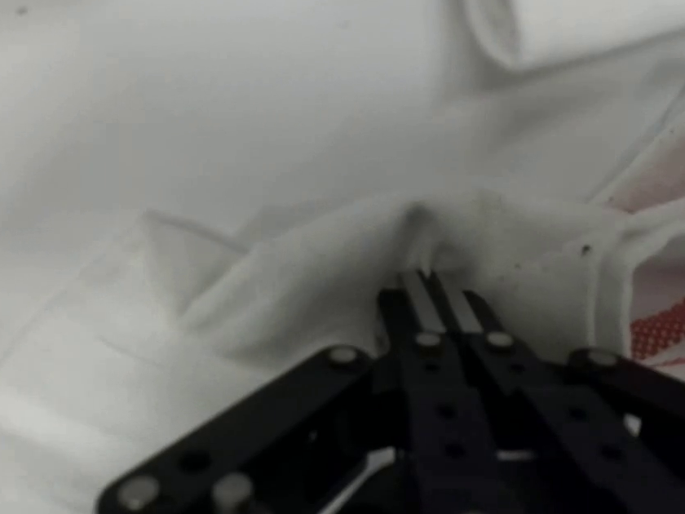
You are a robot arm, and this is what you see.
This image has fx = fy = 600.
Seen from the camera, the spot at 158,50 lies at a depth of 138 mm.
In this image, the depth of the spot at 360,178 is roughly 156 mm.
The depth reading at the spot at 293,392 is 110 mm.
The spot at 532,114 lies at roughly 153 mm from the camera.
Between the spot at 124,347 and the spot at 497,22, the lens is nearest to the spot at 497,22.
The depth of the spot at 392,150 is 153 mm.
